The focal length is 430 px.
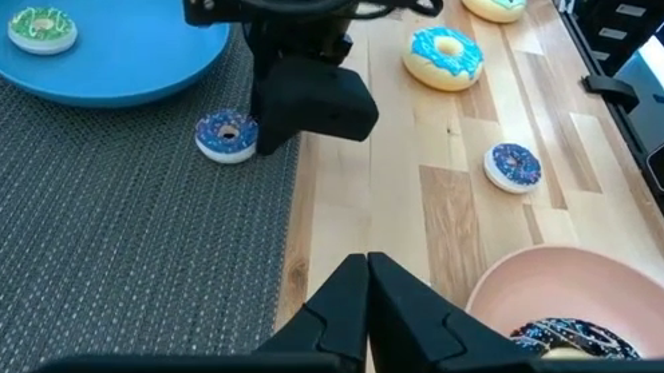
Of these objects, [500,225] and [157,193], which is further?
[500,225]

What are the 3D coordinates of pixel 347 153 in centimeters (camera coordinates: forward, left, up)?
(36.9, -1.3, 2.8)

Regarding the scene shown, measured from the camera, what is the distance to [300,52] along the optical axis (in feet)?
0.912

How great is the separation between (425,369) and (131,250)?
10.22 inches

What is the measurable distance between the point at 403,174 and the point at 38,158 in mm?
276

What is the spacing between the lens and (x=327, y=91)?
239 millimetres

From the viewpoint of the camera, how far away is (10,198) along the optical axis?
0.283 metres

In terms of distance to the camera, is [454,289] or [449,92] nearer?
[454,289]

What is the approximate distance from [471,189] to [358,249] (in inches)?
4.90

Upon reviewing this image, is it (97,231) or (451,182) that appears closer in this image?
(97,231)

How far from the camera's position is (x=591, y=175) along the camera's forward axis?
0.412 meters

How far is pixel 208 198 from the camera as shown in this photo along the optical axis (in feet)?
1.026

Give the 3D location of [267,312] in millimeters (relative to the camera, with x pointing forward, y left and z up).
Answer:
(270, 41, -79)

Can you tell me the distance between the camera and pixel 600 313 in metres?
0.312

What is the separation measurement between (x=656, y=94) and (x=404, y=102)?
2.388 metres

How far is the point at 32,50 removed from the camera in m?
0.351

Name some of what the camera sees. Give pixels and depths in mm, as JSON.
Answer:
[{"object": "mat", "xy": [166, 249], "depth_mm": 282}]

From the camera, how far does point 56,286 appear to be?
0.254m
